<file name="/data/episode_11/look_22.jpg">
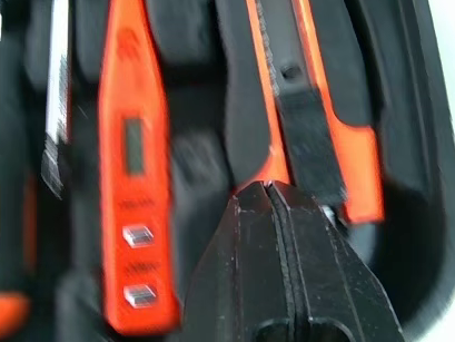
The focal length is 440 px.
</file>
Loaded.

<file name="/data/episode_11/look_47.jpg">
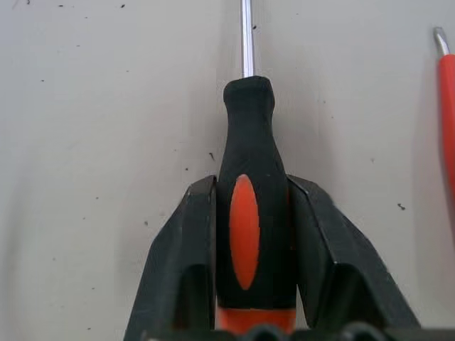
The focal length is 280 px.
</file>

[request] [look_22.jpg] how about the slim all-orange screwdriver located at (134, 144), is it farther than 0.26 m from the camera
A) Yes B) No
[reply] B)
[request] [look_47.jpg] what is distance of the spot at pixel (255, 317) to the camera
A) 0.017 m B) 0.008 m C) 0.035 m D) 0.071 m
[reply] D)
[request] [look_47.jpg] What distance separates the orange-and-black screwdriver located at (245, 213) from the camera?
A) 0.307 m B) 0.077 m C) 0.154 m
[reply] B)
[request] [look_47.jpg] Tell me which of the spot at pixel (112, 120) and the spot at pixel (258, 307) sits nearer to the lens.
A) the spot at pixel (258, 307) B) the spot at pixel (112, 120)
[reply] A)
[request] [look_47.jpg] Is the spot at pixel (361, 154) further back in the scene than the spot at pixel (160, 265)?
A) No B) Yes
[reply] B)
